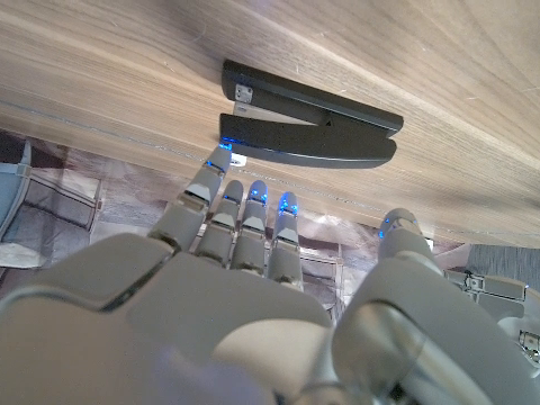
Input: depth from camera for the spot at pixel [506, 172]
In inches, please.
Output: 10.7in, roughly.
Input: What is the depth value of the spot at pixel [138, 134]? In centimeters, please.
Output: The depth is 41.5cm.
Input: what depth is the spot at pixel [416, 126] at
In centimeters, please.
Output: Somewhere near 22.1cm.
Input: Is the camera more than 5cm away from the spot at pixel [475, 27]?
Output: Yes.
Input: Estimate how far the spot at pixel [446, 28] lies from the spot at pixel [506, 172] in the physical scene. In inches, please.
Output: Estimated: 9.0in.
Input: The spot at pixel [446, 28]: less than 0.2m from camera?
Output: Yes.
